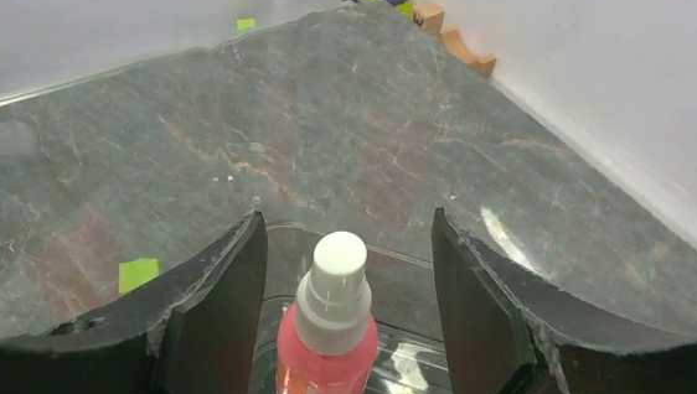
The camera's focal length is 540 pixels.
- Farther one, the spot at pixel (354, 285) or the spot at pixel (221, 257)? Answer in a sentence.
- Of the pair the spot at pixel (354, 285) and the spot at pixel (221, 257), the one farther out is the spot at pixel (354, 285).
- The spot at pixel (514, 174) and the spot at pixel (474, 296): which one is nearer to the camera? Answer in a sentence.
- Between the spot at pixel (514, 174) and the spot at pixel (474, 296), the one closer to the camera is the spot at pixel (474, 296).
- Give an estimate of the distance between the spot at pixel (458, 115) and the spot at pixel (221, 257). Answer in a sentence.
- Measured point to point, the spot at pixel (458, 115) and the spot at pixel (221, 257) are 0.474 metres apart.
